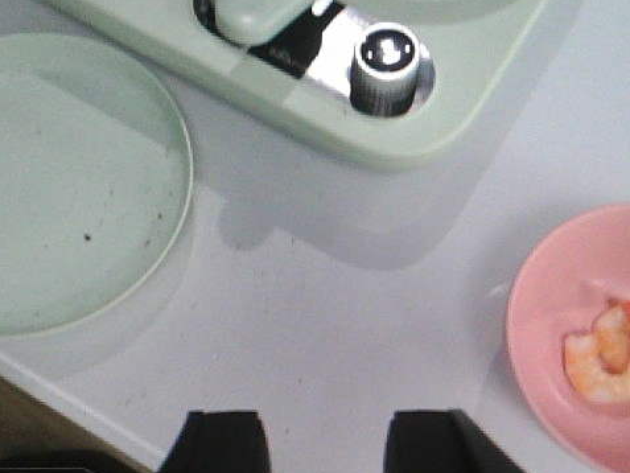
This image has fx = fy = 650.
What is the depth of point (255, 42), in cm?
29.8
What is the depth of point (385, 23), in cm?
34.0
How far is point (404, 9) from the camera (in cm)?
34.2
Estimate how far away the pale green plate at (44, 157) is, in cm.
38.5
